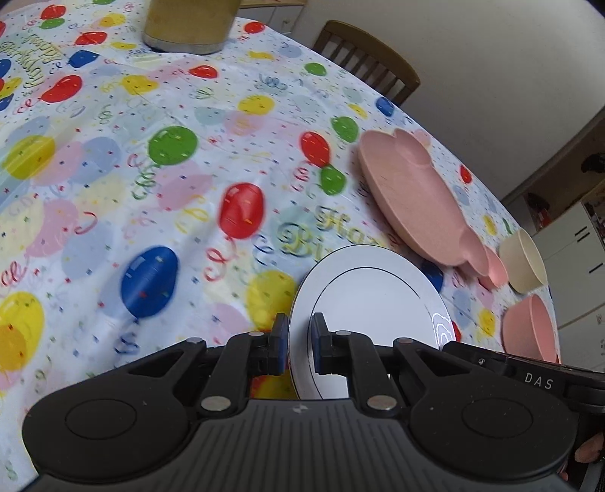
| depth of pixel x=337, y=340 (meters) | 0.107 |
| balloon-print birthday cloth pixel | x=151, y=189 |
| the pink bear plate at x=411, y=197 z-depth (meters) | 0.332 |
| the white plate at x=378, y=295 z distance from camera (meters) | 0.195 |
